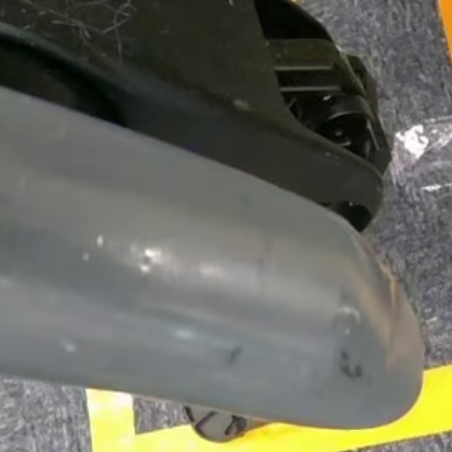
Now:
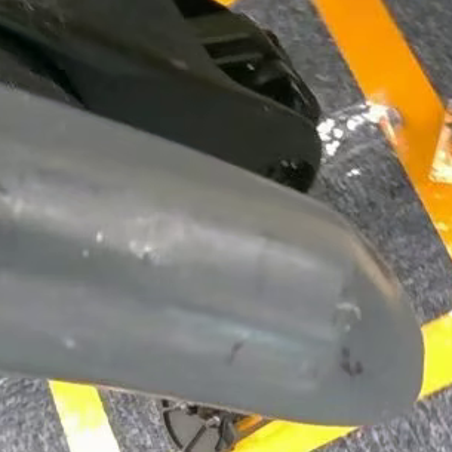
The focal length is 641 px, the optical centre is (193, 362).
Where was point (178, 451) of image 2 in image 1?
[189, 423]
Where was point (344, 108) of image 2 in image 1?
[438, 117]
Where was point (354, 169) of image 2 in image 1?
[432, 184]
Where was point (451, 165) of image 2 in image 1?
out of view
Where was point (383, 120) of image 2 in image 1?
out of view
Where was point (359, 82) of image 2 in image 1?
out of view
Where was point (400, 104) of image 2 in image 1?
out of view
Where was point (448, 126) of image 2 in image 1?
out of view
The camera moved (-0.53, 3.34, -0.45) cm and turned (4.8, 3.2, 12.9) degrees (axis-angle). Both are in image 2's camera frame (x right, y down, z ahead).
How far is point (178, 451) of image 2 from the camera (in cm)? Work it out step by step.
In image 1: (189, 423)
Lens distortion: small
Without the rotation = (189, 423) rotated by (-4.8, -3.2, -12.9) degrees = (173, 481)
Parallax in y = 481 - 451 = 30 px
Pixels from centre = 481 - 362 = 119 px
Depth = (focal length * move down - pixels from centre * move ahead) / parallax = (641 * 3.34 - 119 * (-0.45)) / 30 = (2140.94 - (-53.55)) / 30 = 2194.49 / 30 = 73.1 cm
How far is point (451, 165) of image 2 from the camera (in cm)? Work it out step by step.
In image 1: out of view, so can't triangulate
Estimated depth ≈ 65.4 cm
